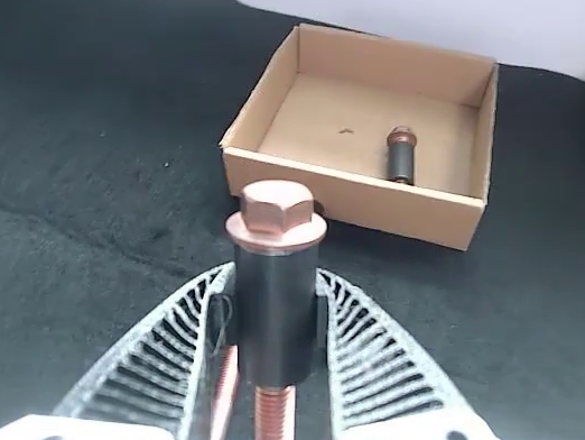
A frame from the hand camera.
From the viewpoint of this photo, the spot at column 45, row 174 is 35.7cm away.
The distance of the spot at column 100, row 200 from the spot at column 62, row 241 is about 3.8cm.
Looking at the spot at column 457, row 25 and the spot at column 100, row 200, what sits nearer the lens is the spot at column 100, row 200.
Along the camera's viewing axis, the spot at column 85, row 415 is 8.1cm out.
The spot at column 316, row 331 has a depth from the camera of 12.2cm.
